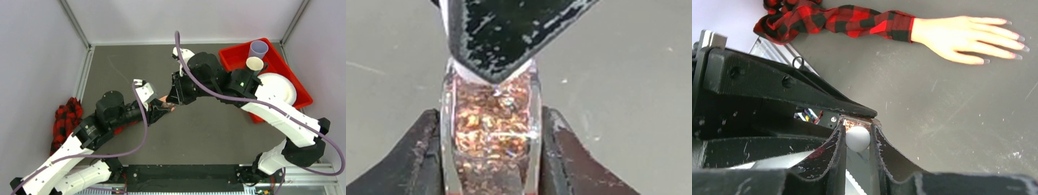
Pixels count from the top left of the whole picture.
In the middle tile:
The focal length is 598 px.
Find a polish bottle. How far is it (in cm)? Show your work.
Location: (493, 177)
Endpoints: (442, 149), (540, 149)
Size in pixels = 540 - 442 = 98 px
Real size ≈ 1.9 cm
Distance = focal length · real size / size in pixels = 598 · 1.9 / 98 = 11.6 cm
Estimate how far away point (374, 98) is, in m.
0.469
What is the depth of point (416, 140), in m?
0.124
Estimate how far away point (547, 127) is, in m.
0.132
